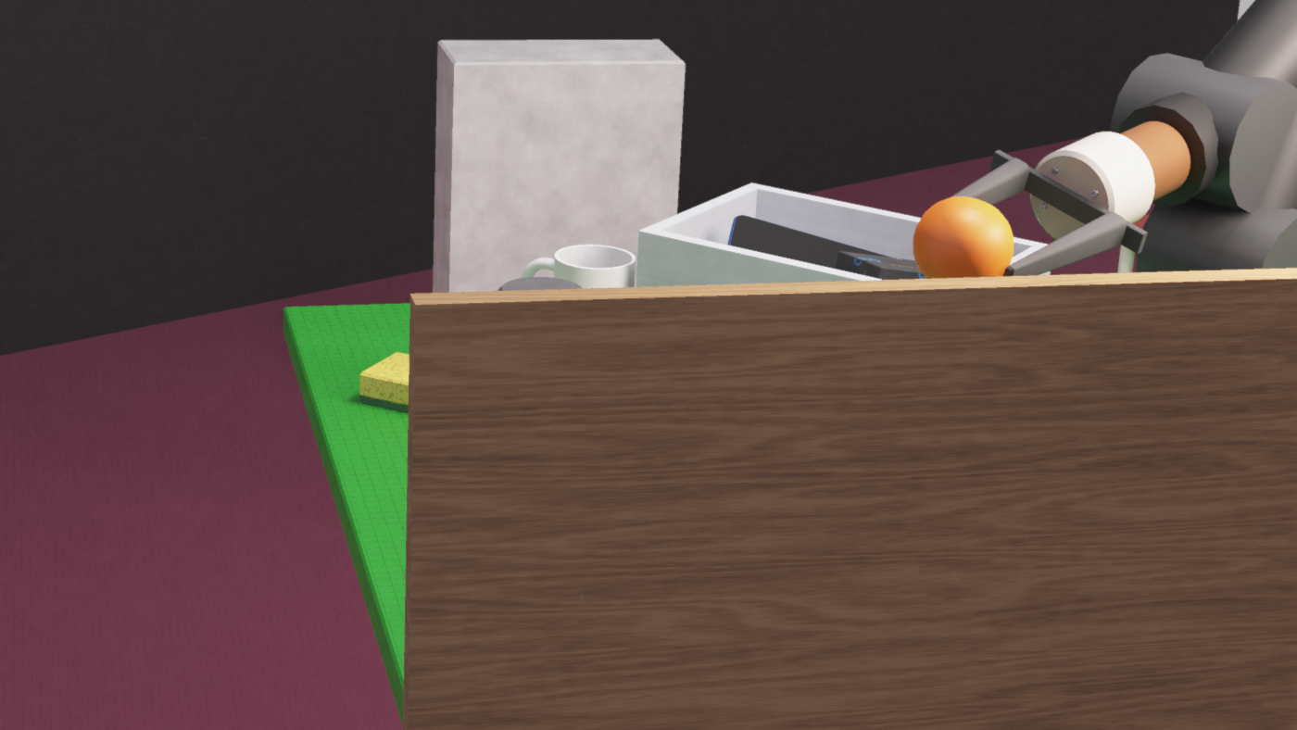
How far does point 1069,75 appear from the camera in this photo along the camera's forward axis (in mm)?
6718

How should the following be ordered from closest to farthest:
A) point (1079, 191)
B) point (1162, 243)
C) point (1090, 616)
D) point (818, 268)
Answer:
point (1090, 616)
point (1079, 191)
point (1162, 243)
point (818, 268)

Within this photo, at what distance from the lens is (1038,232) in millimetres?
5918

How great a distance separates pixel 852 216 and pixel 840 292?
77.9 cm

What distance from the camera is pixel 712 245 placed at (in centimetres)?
206.4

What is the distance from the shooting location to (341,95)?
5115 mm

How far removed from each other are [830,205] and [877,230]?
0.167 ft

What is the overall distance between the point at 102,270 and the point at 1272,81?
11.324ft

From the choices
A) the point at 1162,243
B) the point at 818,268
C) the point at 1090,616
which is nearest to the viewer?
the point at 1090,616

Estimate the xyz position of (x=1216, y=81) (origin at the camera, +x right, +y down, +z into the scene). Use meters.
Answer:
(0.415, -0.207, 1.776)

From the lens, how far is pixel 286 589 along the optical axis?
3.83 m

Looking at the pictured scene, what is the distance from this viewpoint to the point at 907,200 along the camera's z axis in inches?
241.50

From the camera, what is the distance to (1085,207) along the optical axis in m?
1.67

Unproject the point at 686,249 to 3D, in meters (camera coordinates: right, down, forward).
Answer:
(0.032, -0.098, 2.073)

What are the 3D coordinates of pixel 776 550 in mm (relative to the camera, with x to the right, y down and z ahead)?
(78, 112, 1472)

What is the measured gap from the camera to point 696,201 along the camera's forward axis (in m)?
5.90

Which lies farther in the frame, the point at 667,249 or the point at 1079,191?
the point at 667,249

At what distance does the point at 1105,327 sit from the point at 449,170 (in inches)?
96.25

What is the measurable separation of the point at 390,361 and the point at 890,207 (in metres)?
4.13

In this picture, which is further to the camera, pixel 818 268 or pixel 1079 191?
pixel 818 268

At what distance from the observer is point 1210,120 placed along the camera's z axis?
69.09 inches

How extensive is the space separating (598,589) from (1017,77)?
208.70 inches

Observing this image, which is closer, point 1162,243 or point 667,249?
point 1162,243
